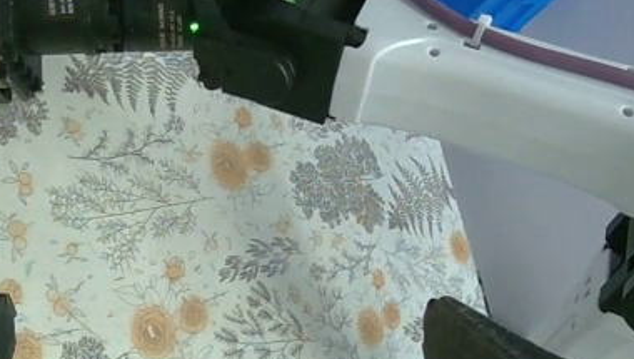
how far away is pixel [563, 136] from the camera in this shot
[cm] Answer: 35.6 cm
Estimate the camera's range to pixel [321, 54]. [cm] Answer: 36.1 cm
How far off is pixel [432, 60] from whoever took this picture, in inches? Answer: 13.9 in
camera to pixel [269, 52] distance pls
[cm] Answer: 36.2 cm
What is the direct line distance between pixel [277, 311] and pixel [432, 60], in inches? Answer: 12.9 in
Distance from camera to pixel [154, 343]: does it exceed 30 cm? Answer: yes
